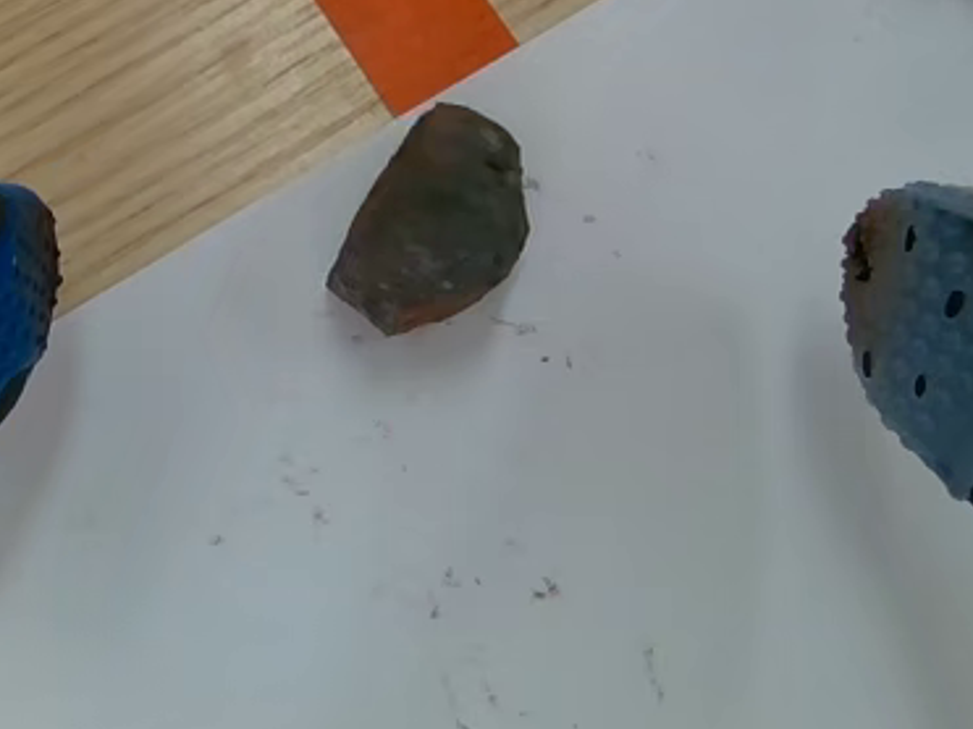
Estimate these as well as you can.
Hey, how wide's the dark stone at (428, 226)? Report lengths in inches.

0.7 in

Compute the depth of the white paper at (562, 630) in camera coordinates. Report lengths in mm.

120 mm

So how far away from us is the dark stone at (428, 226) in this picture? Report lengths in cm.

11.1 cm

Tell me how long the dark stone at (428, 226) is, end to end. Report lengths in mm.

27 mm

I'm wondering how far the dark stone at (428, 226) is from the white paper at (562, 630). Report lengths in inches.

2.0 in

